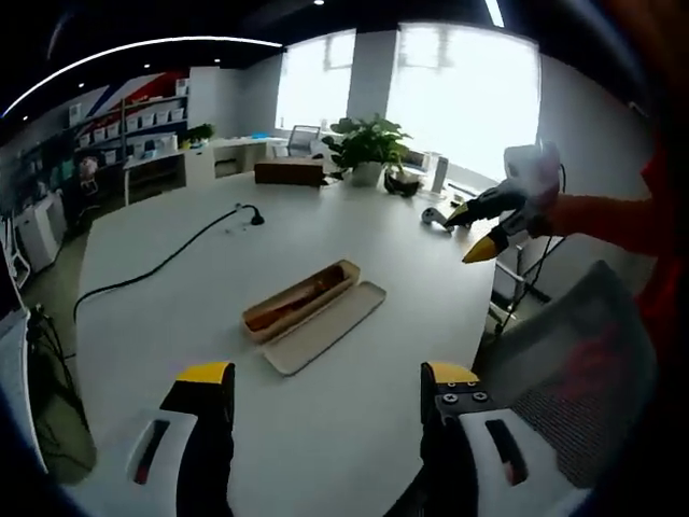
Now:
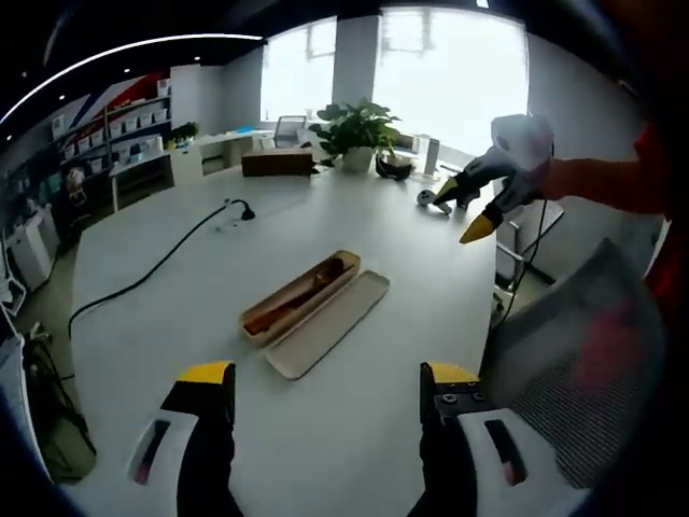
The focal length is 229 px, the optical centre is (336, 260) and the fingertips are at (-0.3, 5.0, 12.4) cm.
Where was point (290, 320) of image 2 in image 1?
[289, 320]
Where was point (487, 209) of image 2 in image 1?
[492, 231]
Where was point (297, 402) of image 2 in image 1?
[293, 396]
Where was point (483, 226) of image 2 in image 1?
[487, 247]
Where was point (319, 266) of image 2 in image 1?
[321, 273]
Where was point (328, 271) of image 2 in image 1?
[329, 279]
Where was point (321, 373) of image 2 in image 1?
[316, 370]
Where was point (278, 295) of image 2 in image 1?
[279, 297]
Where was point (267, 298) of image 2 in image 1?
[269, 299]
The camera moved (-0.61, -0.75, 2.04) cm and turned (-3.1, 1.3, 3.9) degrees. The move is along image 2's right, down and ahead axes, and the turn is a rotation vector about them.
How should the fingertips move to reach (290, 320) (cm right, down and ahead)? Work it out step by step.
Same point in image 1: (289, 320)
Lens distortion: too large to triangulate
Depth by eye ~ 30.4 cm
Right of the camera ~ -6.5 cm
Down from the camera ~ 8.2 cm
Offset = (right, down, depth) - fingertips = (-6.5, 8.2, 30.4) - (-0.3, 5.0, 12.4) = (-6.2, 3.2, 18.0) cm
Would the fingertips close on that exact spot? no
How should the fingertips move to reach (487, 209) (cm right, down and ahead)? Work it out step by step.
Same point in image 1: (492, 231)
Lens distortion: too large to triangulate
Depth by eye ~ 23.7 cm
Right of the camera ~ 19.0 cm
Down from the camera ~ -6.5 cm
Offset = (right, down, depth) - fingertips = (19.0, -6.5, 23.7) - (-0.3, 5.0, 12.4) = (19.3, -11.5, 11.3) cm
Would the fingertips close on that exact spot? no
